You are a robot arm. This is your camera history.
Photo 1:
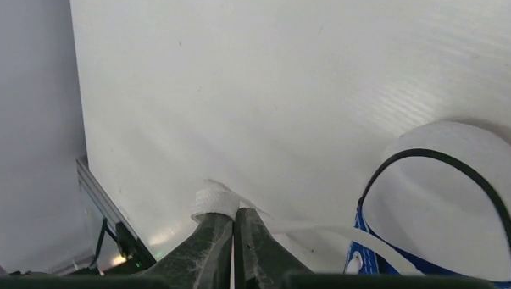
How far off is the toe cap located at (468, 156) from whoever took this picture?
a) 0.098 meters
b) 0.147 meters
b) 0.147 meters

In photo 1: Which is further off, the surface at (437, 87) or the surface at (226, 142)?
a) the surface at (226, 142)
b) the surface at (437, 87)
a) the surface at (226, 142)

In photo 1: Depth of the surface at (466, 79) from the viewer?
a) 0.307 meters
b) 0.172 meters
b) 0.172 meters

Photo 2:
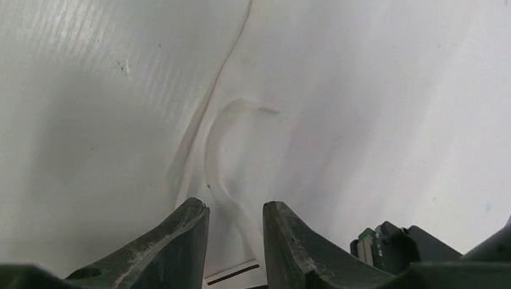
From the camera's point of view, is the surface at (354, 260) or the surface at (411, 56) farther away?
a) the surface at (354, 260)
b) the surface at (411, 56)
b) the surface at (411, 56)

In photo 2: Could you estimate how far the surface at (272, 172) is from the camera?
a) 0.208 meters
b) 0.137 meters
a) 0.208 meters

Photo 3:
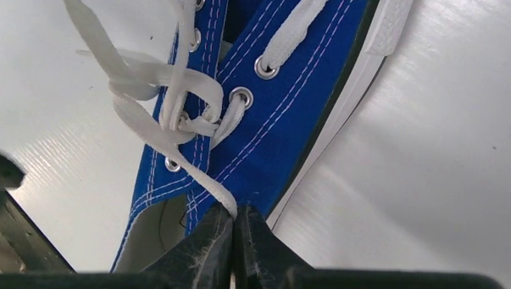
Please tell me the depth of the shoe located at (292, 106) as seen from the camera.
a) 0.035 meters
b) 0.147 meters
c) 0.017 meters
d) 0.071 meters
b) 0.147 meters

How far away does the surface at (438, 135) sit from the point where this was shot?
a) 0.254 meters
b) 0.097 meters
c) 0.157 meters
c) 0.157 meters

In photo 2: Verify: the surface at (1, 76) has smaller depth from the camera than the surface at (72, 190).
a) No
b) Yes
b) Yes

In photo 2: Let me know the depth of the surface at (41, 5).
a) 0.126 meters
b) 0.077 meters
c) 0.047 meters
a) 0.126 meters

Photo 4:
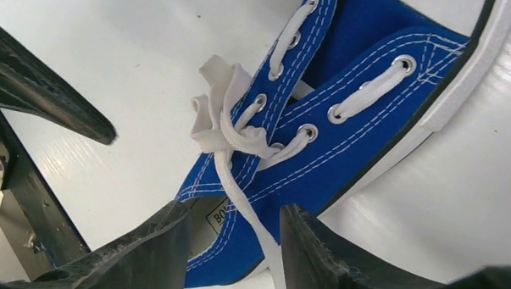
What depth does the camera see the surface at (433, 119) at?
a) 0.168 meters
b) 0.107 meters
a) 0.168 meters

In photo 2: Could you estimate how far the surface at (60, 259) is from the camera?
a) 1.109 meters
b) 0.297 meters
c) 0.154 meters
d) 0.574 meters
c) 0.154 meters

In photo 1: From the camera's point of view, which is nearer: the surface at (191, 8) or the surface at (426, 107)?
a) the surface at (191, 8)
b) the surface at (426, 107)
b) the surface at (426, 107)

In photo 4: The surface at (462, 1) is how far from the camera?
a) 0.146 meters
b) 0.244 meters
a) 0.146 meters

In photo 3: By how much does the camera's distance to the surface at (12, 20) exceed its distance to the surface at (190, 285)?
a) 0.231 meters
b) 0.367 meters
a) 0.231 meters

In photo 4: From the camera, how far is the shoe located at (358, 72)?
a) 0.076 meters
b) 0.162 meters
b) 0.162 meters

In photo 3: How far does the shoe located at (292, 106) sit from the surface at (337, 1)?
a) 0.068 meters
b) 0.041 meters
b) 0.041 meters

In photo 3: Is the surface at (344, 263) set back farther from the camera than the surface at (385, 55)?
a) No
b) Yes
b) Yes

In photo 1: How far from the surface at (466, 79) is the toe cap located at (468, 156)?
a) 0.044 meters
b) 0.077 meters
a) 0.044 meters

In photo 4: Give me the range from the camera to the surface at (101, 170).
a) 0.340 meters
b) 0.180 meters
a) 0.340 meters

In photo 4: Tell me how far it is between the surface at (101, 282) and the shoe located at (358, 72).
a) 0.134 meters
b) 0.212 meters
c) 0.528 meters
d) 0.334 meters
a) 0.134 meters

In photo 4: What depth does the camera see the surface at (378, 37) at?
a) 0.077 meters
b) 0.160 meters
b) 0.160 meters

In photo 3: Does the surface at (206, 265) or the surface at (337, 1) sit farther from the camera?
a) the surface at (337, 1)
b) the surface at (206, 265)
a) the surface at (337, 1)

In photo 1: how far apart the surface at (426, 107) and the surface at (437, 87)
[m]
0.011 meters

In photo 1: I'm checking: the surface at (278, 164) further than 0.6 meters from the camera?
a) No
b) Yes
a) No

